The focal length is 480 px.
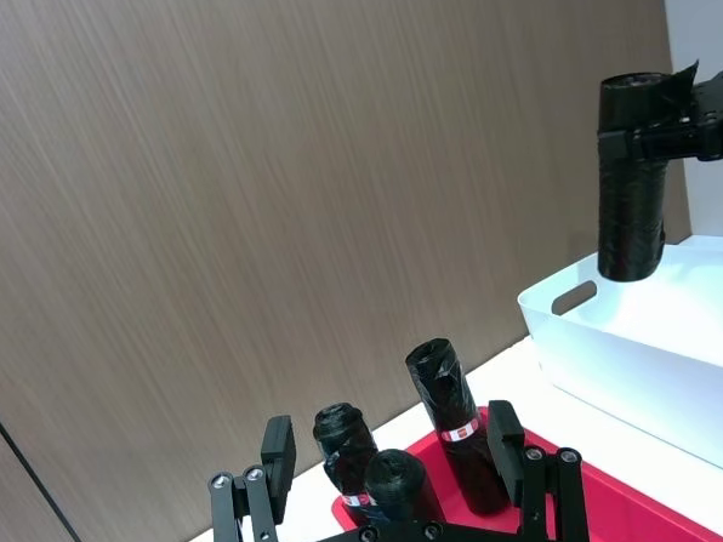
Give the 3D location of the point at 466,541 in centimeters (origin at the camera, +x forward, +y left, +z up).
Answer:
(13.0, -2.9, -7.4)

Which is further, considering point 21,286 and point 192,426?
point 192,426

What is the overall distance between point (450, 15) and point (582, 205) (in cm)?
33.9

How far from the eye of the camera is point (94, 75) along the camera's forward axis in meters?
0.447

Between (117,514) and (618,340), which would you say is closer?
(618,340)

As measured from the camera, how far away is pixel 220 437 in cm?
53.5

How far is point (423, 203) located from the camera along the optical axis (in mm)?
604

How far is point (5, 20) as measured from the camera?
41.7 centimetres

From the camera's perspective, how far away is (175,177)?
485 millimetres

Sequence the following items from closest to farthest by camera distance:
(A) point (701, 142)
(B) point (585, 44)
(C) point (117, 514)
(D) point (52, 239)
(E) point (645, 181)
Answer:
(A) point (701, 142), (E) point (645, 181), (D) point (52, 239), (C) point (117, 514), (B) point (585, 44)

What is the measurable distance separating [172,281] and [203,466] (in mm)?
208

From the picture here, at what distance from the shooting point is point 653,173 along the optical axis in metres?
0.333

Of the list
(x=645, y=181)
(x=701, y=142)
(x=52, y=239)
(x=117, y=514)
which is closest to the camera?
(x=701, y=142)

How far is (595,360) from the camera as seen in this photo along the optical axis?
0.478 meters

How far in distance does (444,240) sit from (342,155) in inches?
6.91

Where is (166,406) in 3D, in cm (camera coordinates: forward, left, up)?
(50.7, 20.6, -14.4)

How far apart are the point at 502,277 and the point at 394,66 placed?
318 mm

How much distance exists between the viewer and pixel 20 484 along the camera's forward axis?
45.9 centimetres

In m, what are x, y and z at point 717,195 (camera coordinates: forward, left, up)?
(0.760, -0.581, 0.123)

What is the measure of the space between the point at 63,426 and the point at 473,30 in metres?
0.639

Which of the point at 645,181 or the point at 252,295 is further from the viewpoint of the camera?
the point at 252,295

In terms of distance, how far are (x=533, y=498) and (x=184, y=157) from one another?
1.477ft

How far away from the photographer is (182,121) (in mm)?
482
